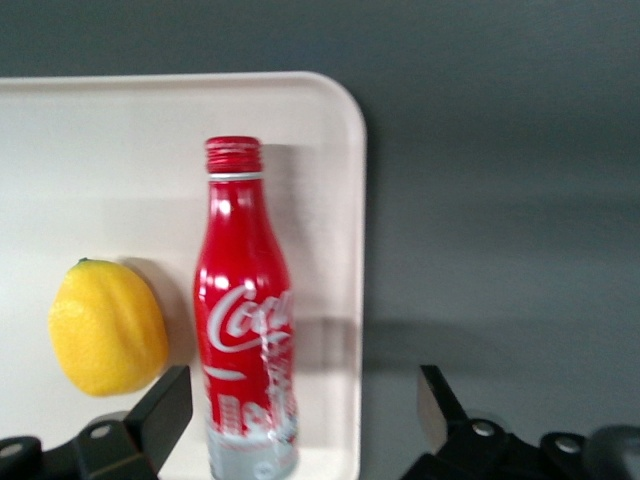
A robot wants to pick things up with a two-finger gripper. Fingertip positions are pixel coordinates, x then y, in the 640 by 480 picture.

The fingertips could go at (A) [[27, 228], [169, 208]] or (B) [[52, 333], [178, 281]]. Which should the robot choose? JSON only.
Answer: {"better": "B", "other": "misses"}

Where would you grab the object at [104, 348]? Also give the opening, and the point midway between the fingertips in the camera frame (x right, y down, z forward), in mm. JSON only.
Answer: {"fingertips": [[73, 251], [156, 385]], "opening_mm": 90, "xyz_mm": [-119, 46, 219]}

